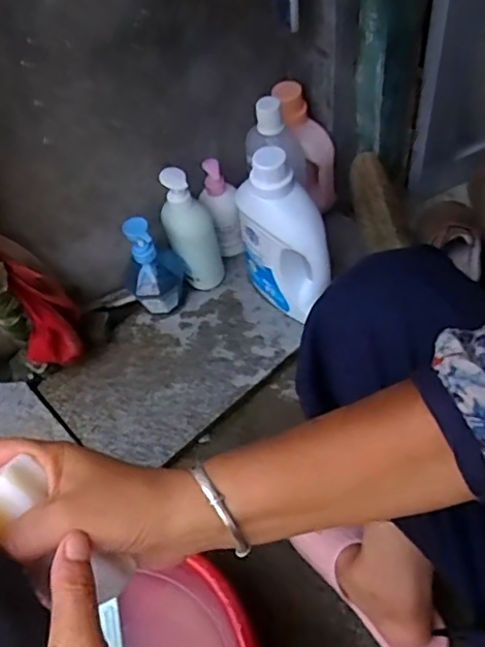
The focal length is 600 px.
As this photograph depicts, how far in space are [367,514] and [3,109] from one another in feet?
2.21

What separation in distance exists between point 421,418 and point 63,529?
20.4 centimetres

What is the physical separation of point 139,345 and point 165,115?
1.196ft

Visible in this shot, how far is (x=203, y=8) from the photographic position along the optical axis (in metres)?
0.85

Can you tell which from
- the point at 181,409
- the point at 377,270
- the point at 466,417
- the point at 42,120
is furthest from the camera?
the point at 181,409

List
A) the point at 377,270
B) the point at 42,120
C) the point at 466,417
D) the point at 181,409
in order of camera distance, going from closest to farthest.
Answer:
the point at 466,417 → the point at 377,270 → the point at 42,120 → the point at 181,409

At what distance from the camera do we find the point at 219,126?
3.219 feet

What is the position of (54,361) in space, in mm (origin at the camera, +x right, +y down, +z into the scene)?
(-293, 61, 928)

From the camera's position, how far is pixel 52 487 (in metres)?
0.32

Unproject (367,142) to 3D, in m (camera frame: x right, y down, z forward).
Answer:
(0.208, -0.299, 1.016)

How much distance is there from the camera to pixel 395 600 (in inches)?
25.10

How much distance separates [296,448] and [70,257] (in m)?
0.74

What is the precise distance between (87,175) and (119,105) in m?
0.11

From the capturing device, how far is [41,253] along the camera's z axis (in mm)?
947

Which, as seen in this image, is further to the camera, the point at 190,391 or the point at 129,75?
the point at 190,391

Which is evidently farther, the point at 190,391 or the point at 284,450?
the point at 190,391

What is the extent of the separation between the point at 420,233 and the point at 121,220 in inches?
20.48

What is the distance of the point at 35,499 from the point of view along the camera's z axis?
1.041 ft

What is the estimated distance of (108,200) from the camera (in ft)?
3.12

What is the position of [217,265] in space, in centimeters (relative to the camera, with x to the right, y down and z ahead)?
(-4.4, -9.6, 102.6)

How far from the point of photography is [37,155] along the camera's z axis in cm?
82.8

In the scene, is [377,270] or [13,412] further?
[13,412]

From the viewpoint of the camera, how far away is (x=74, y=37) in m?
0.76
